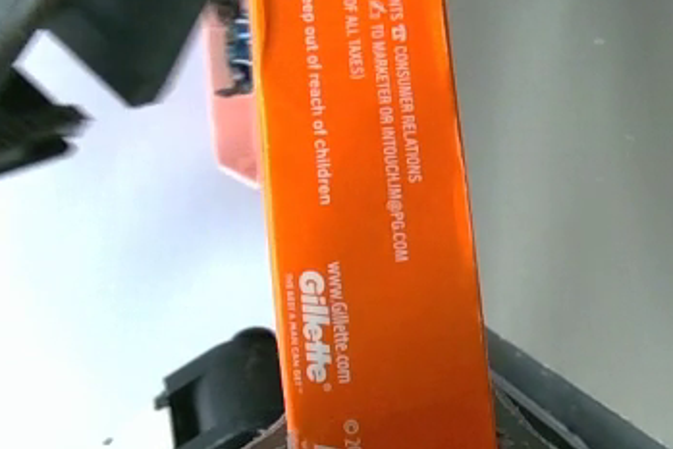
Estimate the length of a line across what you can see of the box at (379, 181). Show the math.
Real size ≈ 2.4 cm
Edge pixels: (264, 193), (463, 173)
Size in the image = √((463 − 264)² + (193 − 173)²) = 200 px
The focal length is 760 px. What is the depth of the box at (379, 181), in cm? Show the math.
Depth = focal length × real size ÷ size in the image = 760 × 2.4 ÷ 200 = 9.1 cm
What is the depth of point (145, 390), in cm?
75.2
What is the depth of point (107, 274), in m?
0.708
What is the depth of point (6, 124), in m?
0.246
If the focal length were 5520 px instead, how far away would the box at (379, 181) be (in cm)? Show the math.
Depth = focal length × real size ÷ size in the image = 5520 × 2.4 ÷ 200 = 66.2 cm
